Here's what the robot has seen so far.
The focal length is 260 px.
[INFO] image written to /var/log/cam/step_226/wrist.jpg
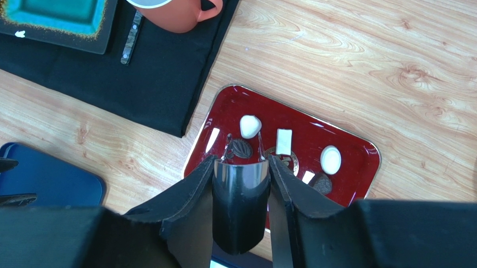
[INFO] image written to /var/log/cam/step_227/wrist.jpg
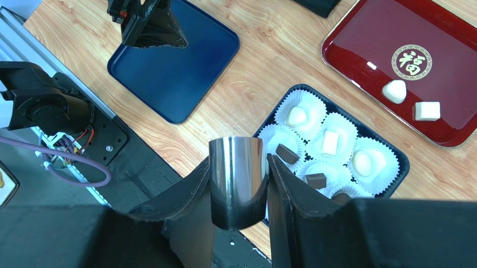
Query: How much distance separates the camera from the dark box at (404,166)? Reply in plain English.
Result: Roughly 32 centimetres from the viewpoint.
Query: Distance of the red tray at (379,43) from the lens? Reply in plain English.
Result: Approximately 39 centimetres.
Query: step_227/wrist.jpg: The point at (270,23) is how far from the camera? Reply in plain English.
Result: 42 centimetres.
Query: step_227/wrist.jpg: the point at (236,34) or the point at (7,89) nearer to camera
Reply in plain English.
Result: Looks like the point at (7,89).
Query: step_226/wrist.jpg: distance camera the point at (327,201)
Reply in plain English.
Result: Somewhere near 8 centimetres.
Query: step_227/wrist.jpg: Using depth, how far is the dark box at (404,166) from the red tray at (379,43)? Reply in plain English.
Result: It comes to 19 centimetres.
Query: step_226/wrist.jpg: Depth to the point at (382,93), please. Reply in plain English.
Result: About 35 centimetres.
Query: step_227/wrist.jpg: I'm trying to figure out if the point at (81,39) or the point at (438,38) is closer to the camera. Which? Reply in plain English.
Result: the point at (438,38)
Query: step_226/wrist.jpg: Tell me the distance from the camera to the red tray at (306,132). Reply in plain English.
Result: I'd say 36 centimetres.
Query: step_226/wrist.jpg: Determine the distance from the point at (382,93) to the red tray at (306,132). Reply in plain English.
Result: Just about 12 centimetres.
